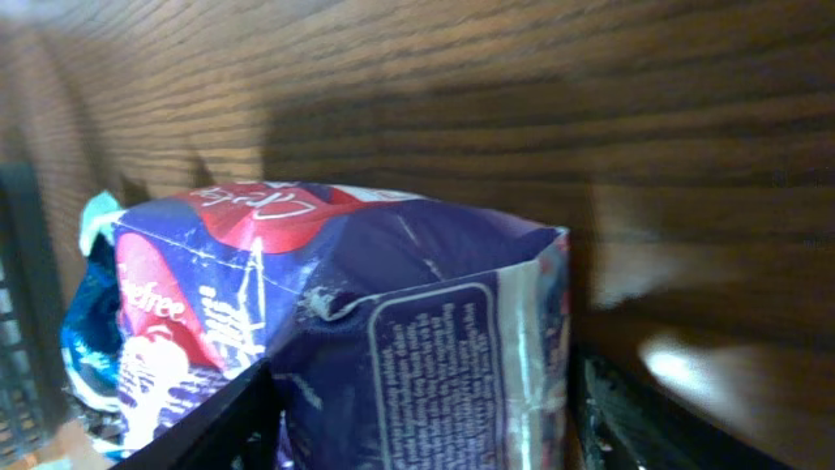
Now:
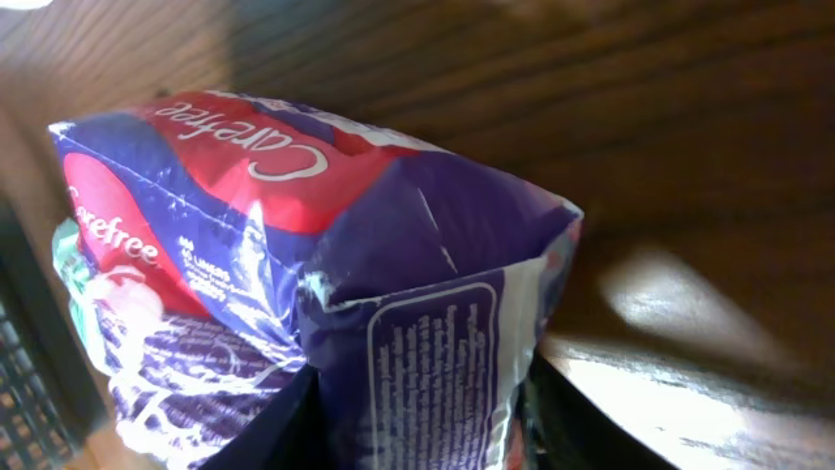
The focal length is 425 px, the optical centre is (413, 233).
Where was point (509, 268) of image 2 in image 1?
moved
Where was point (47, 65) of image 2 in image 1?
[134, 21]
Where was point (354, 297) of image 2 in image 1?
moved
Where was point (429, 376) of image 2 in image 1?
moved
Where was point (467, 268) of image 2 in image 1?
moved
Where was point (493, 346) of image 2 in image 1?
moved
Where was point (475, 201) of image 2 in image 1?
moved
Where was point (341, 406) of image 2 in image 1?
moved
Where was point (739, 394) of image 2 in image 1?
out of view
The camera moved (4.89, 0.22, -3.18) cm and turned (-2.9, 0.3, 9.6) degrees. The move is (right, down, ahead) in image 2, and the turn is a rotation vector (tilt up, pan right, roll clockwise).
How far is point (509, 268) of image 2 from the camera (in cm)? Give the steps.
Same point in image 1: it moved, so can't triangulate
Depth by eye: about 6.7 cm
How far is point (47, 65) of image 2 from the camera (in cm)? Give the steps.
Same point in image 1: (134, 21)
Lens distortion: small
With the camera's turn undone = (134, 21) rotated by (2.9, -0.3, -9.6) degrees = (90, 44)
Disparity in x = 90 - 47 = 43 px
Pixels from centre = 90 - 413 = -323 px
Depth = (focal length * move right - pixels from centre * move ahead) / disparity = (425 * 4.89 - (-323) * (-3.18)) / 43 = (2078.25 - 1027.14) / 43 = 1051.11 / 43 = 24.4 cm
